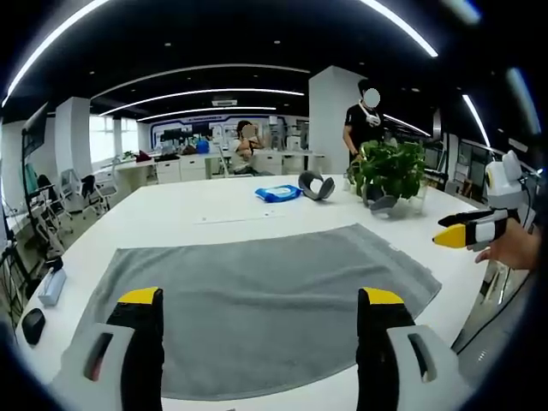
> Distance of the blue packet at (278,193) from the lens? No need to be exact. Tell me briefly.
About 72 centimeters from the camera.
> Work out how far the potted plant at (389,171) is from the camera's viewpoint. No need to be exact. Tell me briefly.
Depth: 59 centimeters.
> The white table at (258,205) closer than the grey towel at (258,300)?
No.
> What's the distance from my viewpoint to the surface at (216,353)? No need to be exact. Tell me briefly.
About 17 centimeters.
> how about the surface at (336,74), is it farther than 110 centimeters from the camera
Yes.
> Which of the surface at (233,153) and the surface at (313,309) is at the front, depth-wise? Answer in a sentence.
That would be the surface at (313,309).
